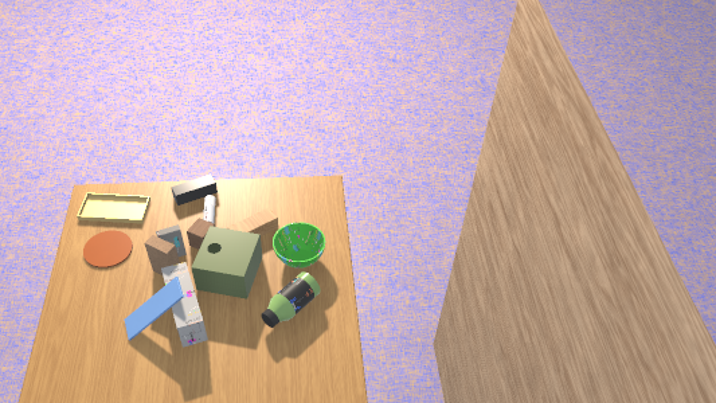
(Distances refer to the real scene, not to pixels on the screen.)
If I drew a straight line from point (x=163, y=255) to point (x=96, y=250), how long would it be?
roughly 17cm
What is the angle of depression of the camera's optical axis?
roughly 46 deg
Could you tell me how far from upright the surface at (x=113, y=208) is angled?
roughly 90 deg
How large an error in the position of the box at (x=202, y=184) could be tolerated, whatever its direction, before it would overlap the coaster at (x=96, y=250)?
roughly 11cm
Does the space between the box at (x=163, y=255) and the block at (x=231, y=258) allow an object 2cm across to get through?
yes
